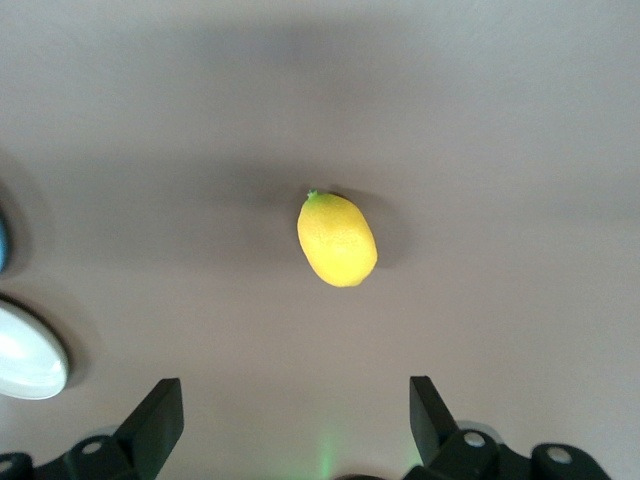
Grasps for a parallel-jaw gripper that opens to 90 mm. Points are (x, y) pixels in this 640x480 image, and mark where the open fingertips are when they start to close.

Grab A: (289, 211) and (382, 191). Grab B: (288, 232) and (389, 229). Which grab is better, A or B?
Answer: B

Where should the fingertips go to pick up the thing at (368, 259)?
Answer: [[294, 209], [378, 264]]

